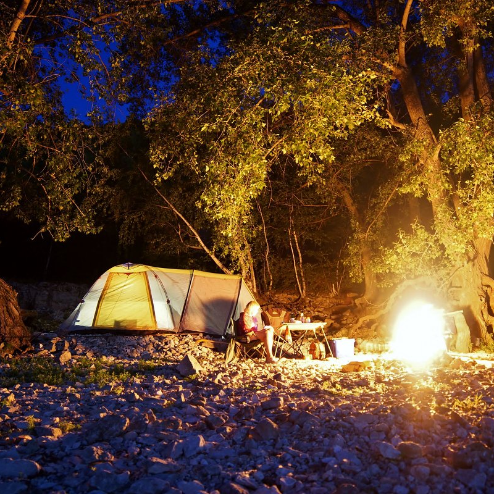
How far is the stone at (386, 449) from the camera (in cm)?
370.5
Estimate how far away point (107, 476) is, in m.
3.217
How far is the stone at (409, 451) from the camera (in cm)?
367.8
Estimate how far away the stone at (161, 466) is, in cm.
346.7
